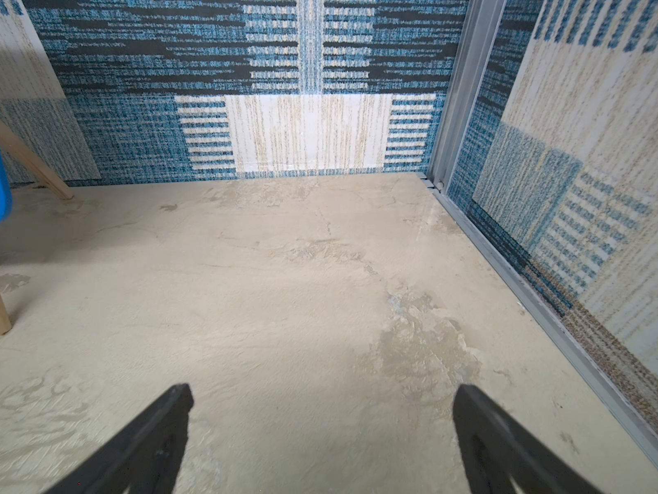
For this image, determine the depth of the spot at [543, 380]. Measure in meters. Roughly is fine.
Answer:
0.21 meters
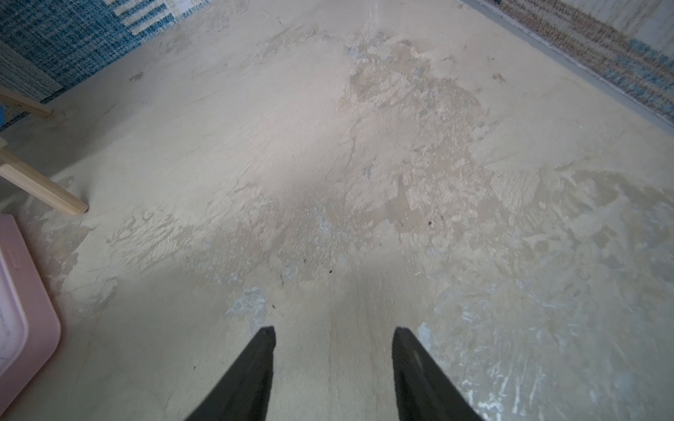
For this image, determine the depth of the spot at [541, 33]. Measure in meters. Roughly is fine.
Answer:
0.26 meters
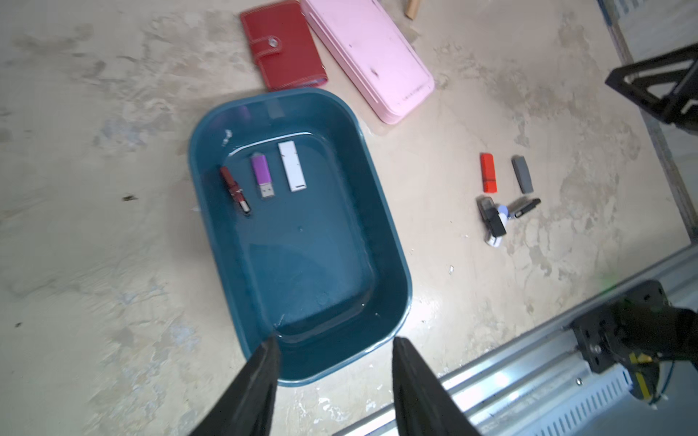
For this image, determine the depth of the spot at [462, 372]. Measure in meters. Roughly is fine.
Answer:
0.31 meters
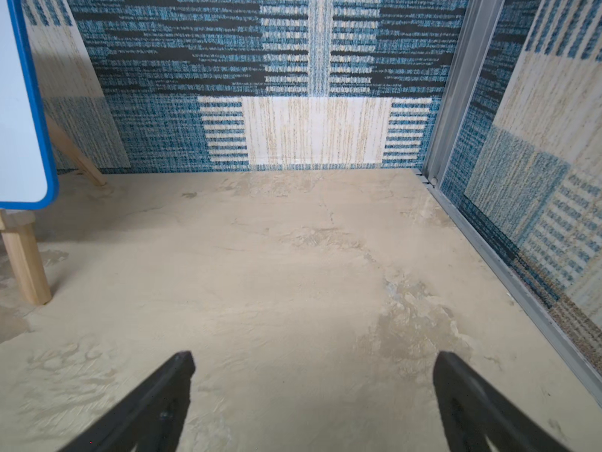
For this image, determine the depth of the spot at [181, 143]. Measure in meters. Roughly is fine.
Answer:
0.46 meters
